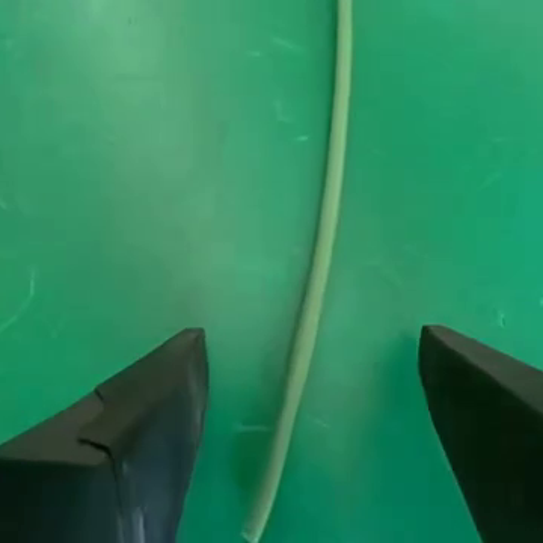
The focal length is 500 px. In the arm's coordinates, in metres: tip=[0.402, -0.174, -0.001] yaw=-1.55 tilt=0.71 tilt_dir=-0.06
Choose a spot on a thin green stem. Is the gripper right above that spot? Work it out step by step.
Thin green stem: at (315, 272)
Spot straight below the gripper: (309, 355)
Error right in the image ~ 0.000 m
Error up in the image ~ 0.016 m
Image right, in the arm's axes = (cos(yaw), sin(yaw)) = (cos(-1.55), sin(-1.55)) = (0.021, -1.000)
Image up, in the arm's axes = (-sin(yaw), cos(yaw)) = (1.000, 0.021)
Move = error right * image right + error up * image up = 0.000 * (0.021, -1.000) + 0.016 * (1.000, 0.021) = (0.016, 0.000) m
Goal = tip + move = (0.402, -0.174) + (0.016, 0.000) = (0.418, -0.174) m
Distance to move = sqrt(0.016**2 + 0.000**2) = 0.016 m
Lined up (within 0.02 m)? 0.016 < 0.02, so yes
